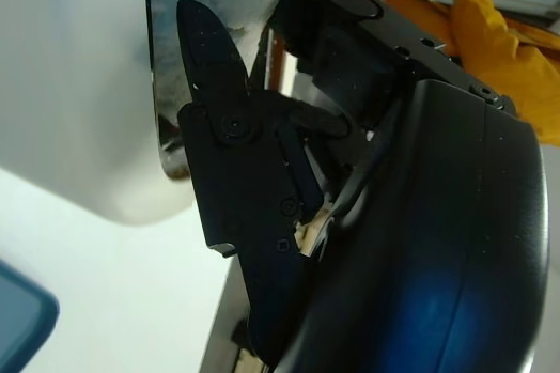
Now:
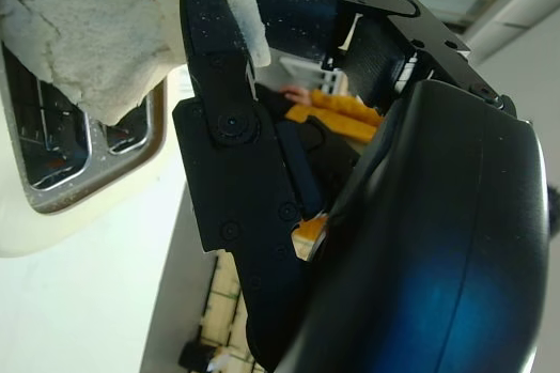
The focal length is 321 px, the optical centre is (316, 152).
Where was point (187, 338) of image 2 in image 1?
[240, 316]
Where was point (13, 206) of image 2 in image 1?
[144, 167]
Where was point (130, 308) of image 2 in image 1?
[205, 284]
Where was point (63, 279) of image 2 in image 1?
[151, 250]
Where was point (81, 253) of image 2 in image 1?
[168, 226]
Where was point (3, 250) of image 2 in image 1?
[128, 217]
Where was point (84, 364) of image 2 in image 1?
[161, 334]
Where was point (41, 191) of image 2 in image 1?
[168, 155]
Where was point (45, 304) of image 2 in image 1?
[134, 272]
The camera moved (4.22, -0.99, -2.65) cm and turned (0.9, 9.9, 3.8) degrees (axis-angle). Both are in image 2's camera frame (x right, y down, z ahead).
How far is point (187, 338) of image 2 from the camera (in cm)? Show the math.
In image 1: (240, 316)
Lens distortion: small
With the camera's turn undone = (240, 316) rotated by (-0.9, -9.9, -3.8) degrees = (190, 339)
Parallax in x = 190 - 187 = 3 px, too small to triangulate
Estimated depth ≈ 309.1 cm
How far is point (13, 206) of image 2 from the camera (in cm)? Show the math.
In image 1: (144, 167)
Lens distortion: too large to triangulate
Estimated depth ≈ 11.9 cm
